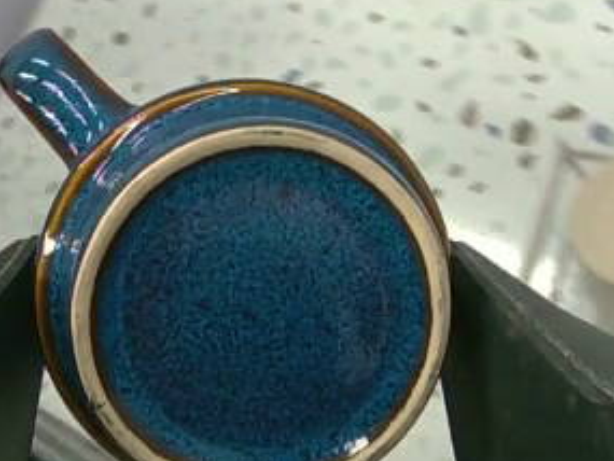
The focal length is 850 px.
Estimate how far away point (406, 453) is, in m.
0.536
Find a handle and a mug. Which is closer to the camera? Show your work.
Handle: at (50, 82), depth ~ 14.5 cm
Mug: at (242, 285), depth ~ 11.2 cm
Compare the depths: 11.2 < 14.5
Answer: mug
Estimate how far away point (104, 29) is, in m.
0.833
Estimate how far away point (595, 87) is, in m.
0.554
